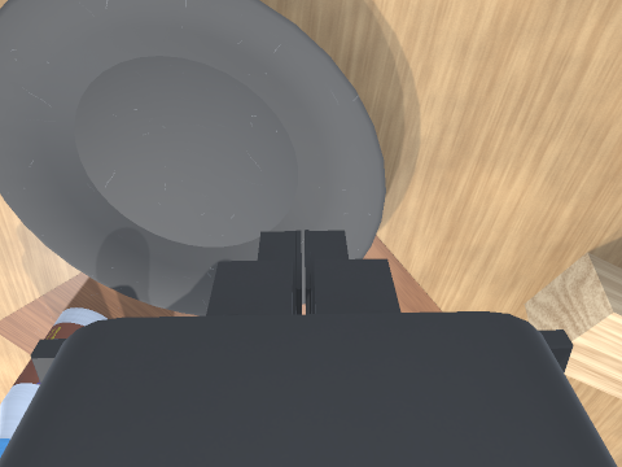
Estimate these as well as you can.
(1) Left/right offset of the plate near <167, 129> with respect to the end effector? [mm]
Solution: left: 79
(2) Left/right offset of the block with respect to the end effector? [mm]
Solution: right: 174
(3) Left/right offset of point <242, 140> with respect to the end effector? [mm]
Solution: left: 34
(4) What advance is still needed to bring the fingertips level with the block? [mm] Just the number.
Solution: 59
